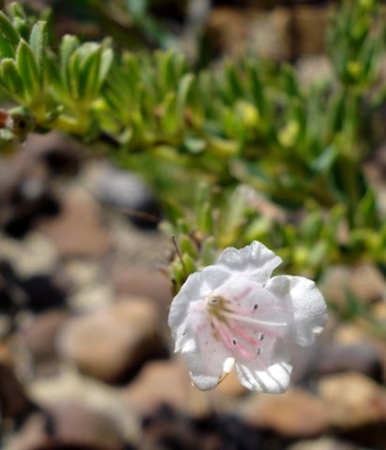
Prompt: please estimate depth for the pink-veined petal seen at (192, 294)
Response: 14.3 centimetres

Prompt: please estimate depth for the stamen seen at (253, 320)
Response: 15.5 centimetres

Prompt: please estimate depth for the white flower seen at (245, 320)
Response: 15.7 centimetres

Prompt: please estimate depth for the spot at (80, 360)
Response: 28.0 centimetres

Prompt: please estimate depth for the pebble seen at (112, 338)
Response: 28.3 centimetres

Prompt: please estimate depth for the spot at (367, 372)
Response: 26.8 centimetres

